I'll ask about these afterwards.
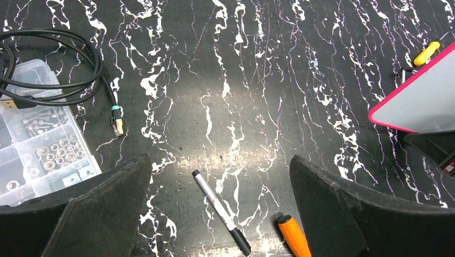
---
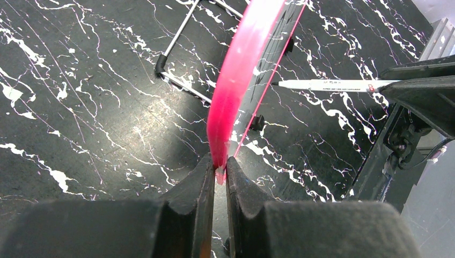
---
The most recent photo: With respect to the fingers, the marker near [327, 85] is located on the right.
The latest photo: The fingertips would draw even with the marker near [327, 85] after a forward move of 8.2 cm.
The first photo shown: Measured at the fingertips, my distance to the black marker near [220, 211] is 20.8 cm.
